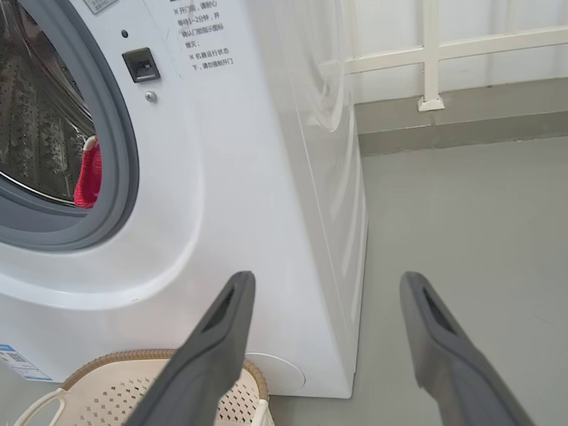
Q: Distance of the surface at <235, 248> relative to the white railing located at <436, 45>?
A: 97.9 cm
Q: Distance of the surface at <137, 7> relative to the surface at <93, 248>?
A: 26.6 cm
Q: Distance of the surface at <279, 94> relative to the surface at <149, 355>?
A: 38.3 cm
